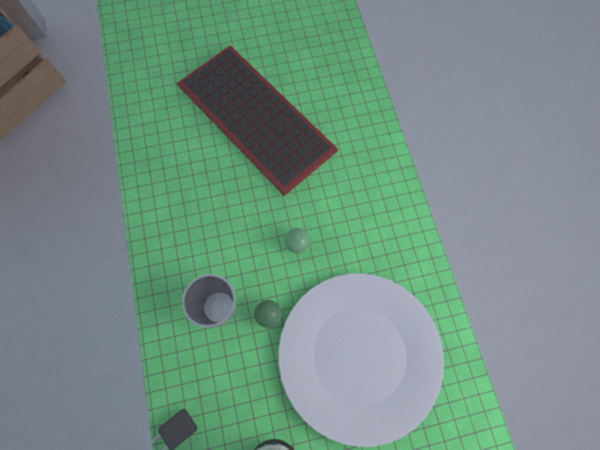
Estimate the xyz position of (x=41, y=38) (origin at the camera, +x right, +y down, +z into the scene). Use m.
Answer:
(-1.204, -0.867, 1.973)

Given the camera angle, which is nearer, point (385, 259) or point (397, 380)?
point (397, 380)

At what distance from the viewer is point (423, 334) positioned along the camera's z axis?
65.7cm

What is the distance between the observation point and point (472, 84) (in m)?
1.930

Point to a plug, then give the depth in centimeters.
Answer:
(176, 429), 60.7 centimeters

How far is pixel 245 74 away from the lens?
0.791m

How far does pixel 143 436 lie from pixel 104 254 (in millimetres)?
688

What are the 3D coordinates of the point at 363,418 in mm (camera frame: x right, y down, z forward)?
(93, 285, 623)

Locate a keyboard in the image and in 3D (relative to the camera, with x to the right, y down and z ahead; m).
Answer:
[258, 119], at (-0.075, -0.190, 0.763)

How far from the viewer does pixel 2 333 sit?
157.3cm

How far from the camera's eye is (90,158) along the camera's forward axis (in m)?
1.792

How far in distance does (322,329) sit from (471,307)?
1.154 metres

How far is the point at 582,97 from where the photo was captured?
191.8cm

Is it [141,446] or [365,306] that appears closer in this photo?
[365,306]

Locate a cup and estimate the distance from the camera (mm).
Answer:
(209, 301), 677 mm

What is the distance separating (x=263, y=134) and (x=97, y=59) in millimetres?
1589

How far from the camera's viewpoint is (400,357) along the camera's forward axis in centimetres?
65.5

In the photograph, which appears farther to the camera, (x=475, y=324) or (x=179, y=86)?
(x=475, y=324)

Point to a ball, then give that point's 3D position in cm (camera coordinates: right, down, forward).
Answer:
(297, 240), at (-0.4, 2.4, 66.9)

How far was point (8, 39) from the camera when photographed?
1.601 metres

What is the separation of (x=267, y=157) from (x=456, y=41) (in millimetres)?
1668
